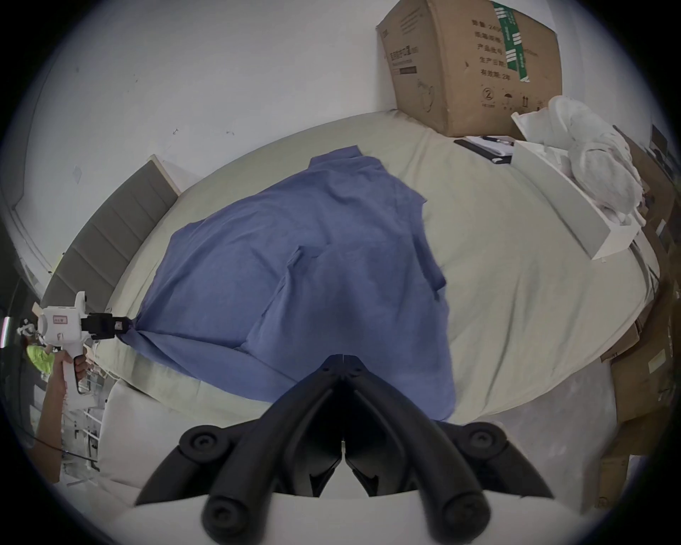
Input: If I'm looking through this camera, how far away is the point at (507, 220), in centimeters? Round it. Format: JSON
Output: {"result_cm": 22}
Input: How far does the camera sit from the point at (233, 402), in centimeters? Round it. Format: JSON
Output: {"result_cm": 18}
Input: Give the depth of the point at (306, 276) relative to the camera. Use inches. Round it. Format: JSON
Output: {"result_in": 9}
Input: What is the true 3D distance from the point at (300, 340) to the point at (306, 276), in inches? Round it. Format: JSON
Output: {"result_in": 3}
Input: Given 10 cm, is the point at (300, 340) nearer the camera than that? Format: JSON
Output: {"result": false}
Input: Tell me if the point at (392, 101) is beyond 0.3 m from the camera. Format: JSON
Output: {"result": true}
